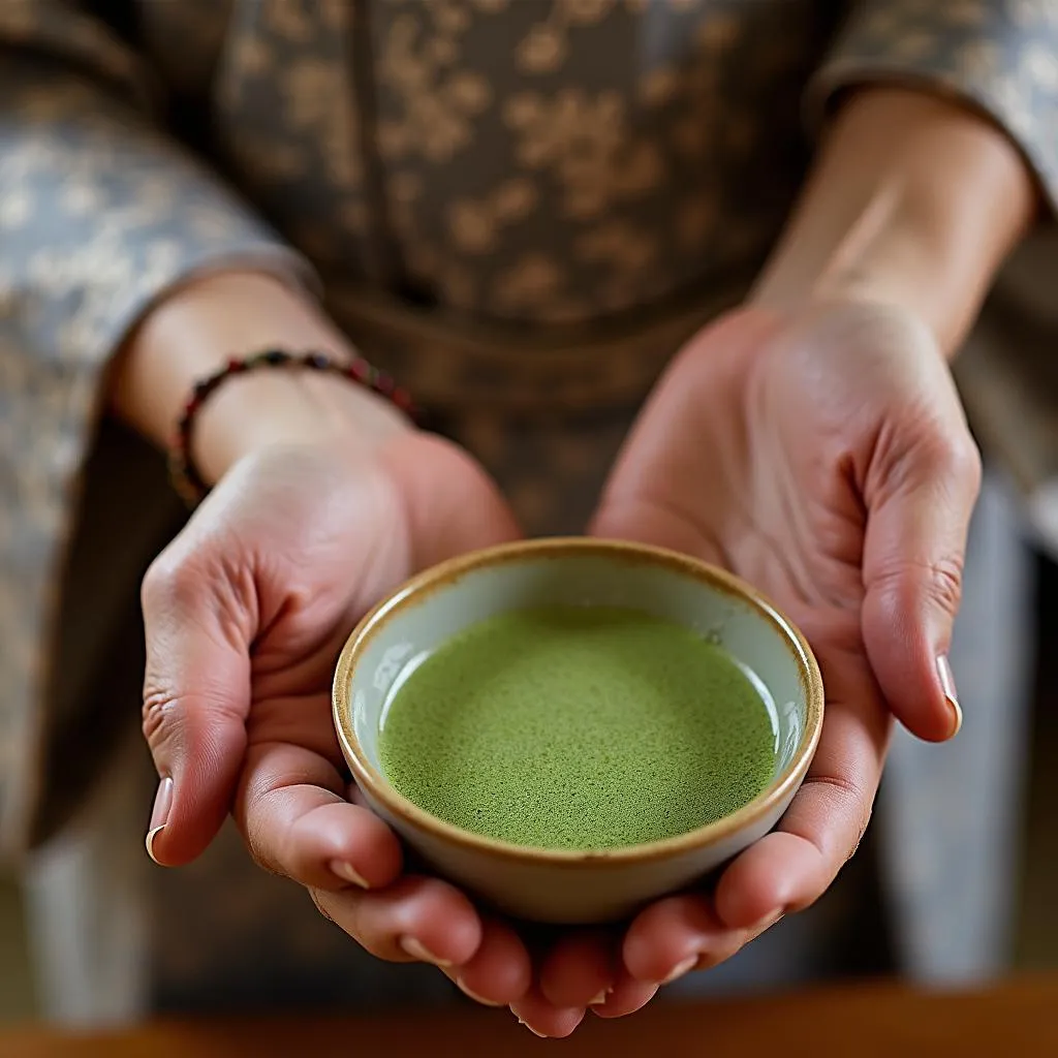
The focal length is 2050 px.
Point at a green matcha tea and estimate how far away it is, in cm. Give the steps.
Pixel: (579, 730)
Edges: (382, 727), (773, 730)
Span in the image = √((773 - 382)² + (730 - 727)²) = 391 px
True span ≈ 9.3 cm
Depth = focal length × true span / span in the image = 2050 × 9.3 / 391 = 48.8 cm
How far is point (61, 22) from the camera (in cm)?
60.7
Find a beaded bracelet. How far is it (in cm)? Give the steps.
Pixel: (250, 364)
Edges: (169, 450), (370, 364)
Span in the image = √((370 - 169)² + (450 - 364)²) = 219 px
True span ≈ 6.1 cm
Depth = focal length × true span / span in the image = 2050 × 6.1 / 219 = 57.1 cm
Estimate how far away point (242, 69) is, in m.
0.604
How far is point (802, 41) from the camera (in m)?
0.613
